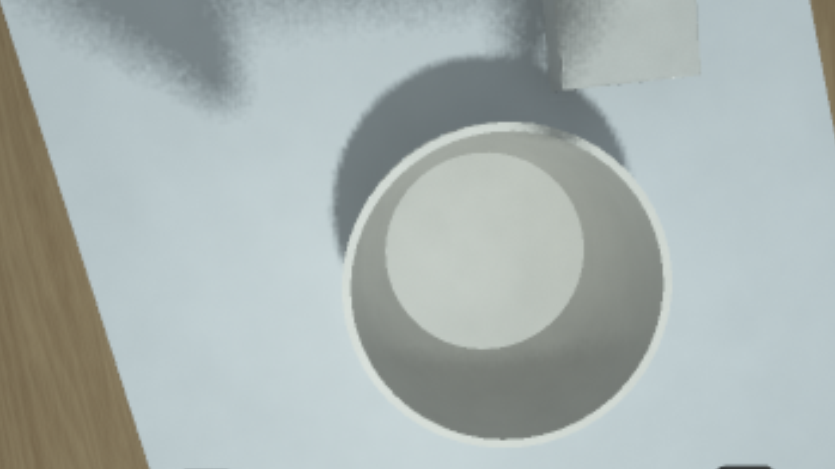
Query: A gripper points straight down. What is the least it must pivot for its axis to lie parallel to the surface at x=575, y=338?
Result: 12°
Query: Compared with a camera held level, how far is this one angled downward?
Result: 82°
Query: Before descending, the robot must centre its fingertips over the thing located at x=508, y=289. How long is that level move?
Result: 3.0 centimeters
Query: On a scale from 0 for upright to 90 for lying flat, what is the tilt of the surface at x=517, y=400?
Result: 5°
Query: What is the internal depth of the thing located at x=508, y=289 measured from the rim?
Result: 9.1 centimeters
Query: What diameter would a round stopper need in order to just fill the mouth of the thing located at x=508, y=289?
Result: 12.0 centimeters
